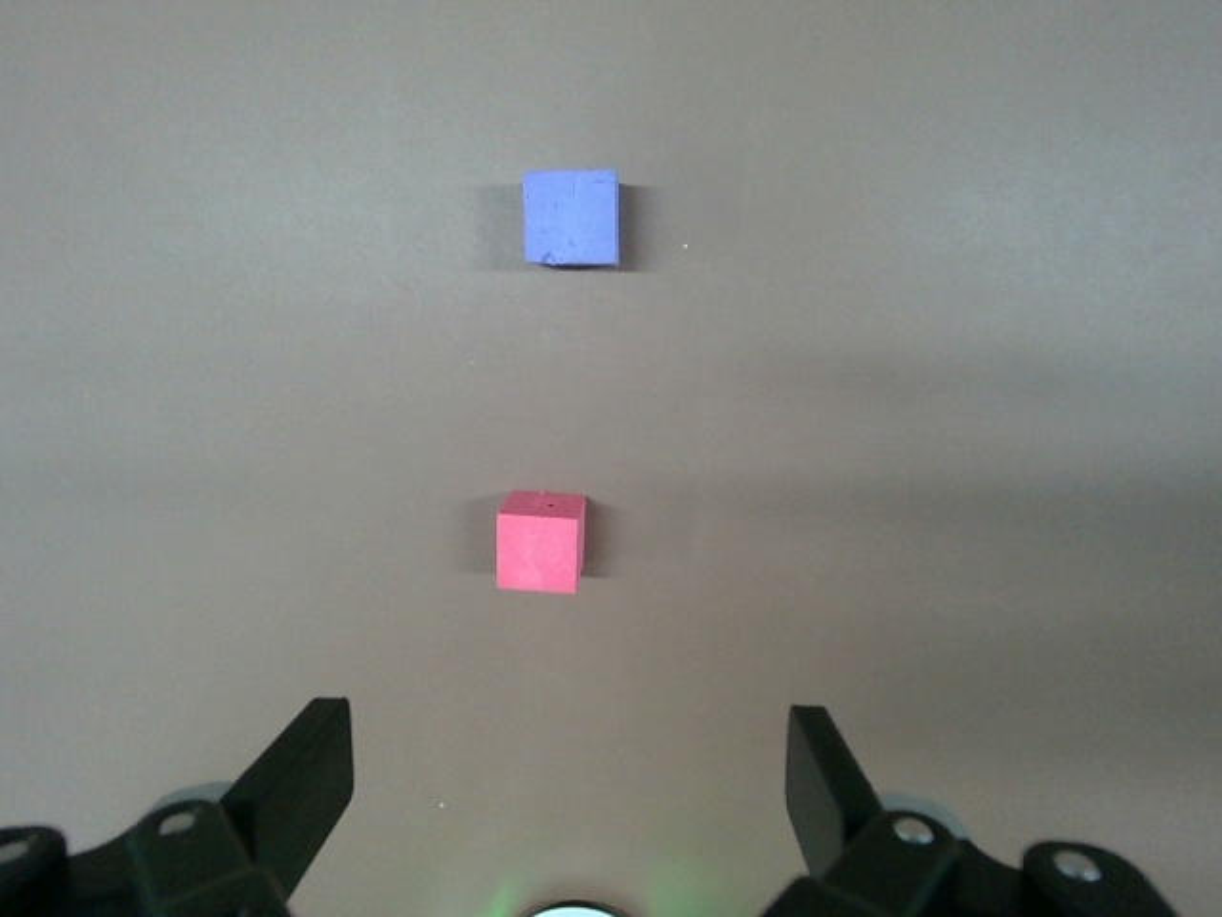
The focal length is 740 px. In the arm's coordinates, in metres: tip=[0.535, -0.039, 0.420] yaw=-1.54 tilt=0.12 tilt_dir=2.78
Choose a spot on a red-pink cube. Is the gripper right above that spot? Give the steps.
Red-pink cube: pixel (541, 526)
Spot straight below the gripper: (629, 436)
Offset right in the image ~ -0.064 m
Offset up in the image ~ -0.057 m
Image right, in the arm's axes = (cos(yaw), sin(yaw)) = (cos(-1.54), sin(-1.54)) = (0.031, -1.000)
Image up, in the arm's axes = (-sin(yaw), cos(yaw)) = (1.000, 0.031)
Move = offset right * image right + offset up * image up = -0.064 * (0.031, -1.000) + (-0.057) * (1.000, 0.031) = (-0.059, 0.062) m
Goal = tip + move = (0.535, -0.039) + (-0.059, 0.062) = (0.476, 0.023) m
Distance to move = sqrt((-0.059)**2 + 0.062**2) = 0.086 m
Lined up (within 0.02 m)? 0.086 >= 0.02, so no
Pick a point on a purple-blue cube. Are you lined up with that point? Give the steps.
Purple-blue cube: pixel (569, 209)
Spot straight below the gripper: (629, 436)
Offset right in the image ~ -0.036 m
Offset up in the image ~ 0.162 m
Image right, in the arm's axes = (cos(yaw), sin(yaw)) = (cos(-1.54), sin(-1.54)) = (0.031, -1.000)
Image up, in the arm's axes = (-sin(yaw), cos(yaw)) = (1.000, 0.031)
Move = offset right * image right + offset up * image up = -0.036 * (0.031, -1.000) + 0.162 * (1.000, 0.031) = (0.161, 0.041) m
Goal = tip + move = (0.535, -0.039) + (0.161, 0.041) = (0.696, 0.002) m
Distance to move = sqrt(0.161**2 + 0.041**2) = 0.166 m
Lined up (within 0.02 m)? 0.166 >= 0.02, so no
